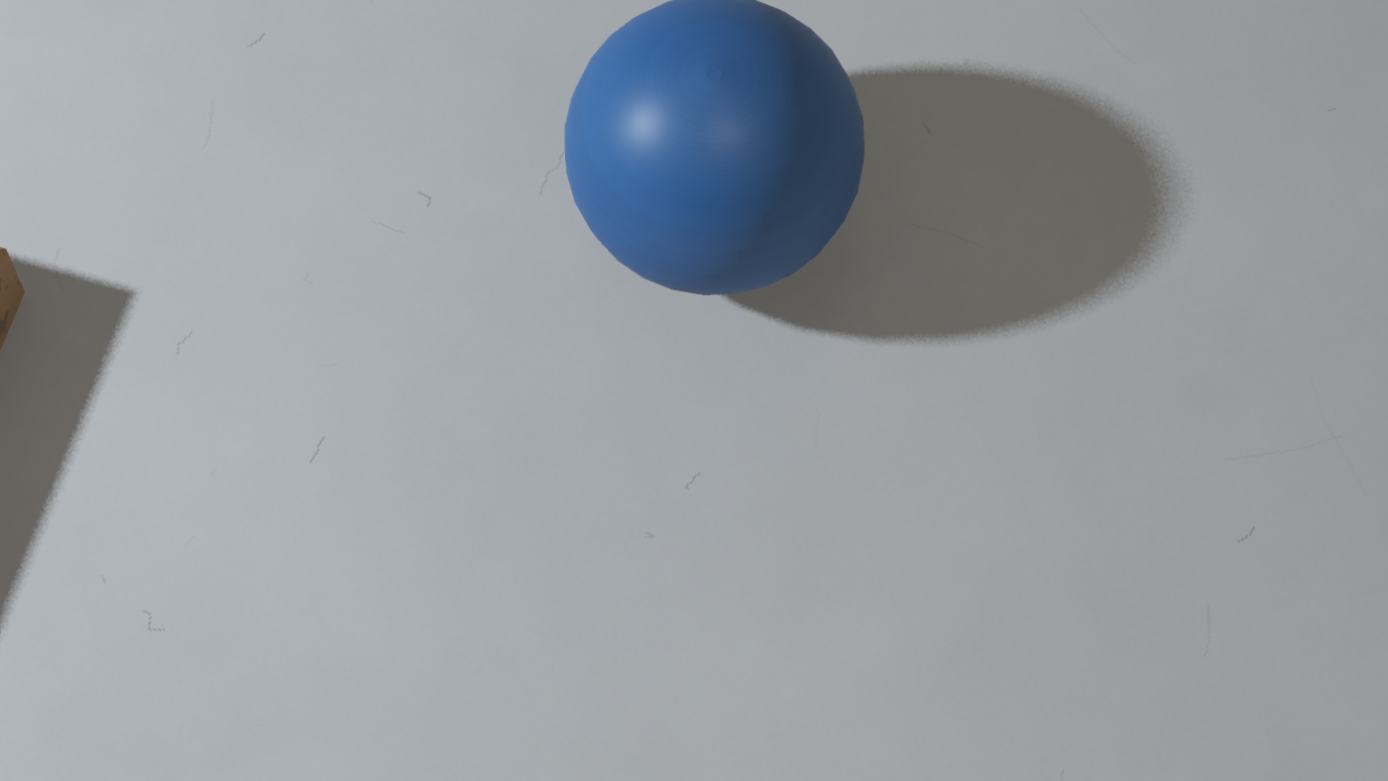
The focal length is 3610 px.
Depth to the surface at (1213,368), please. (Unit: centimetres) 69.4
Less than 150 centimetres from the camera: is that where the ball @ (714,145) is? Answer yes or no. Yes.
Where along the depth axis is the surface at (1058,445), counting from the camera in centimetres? 68.8
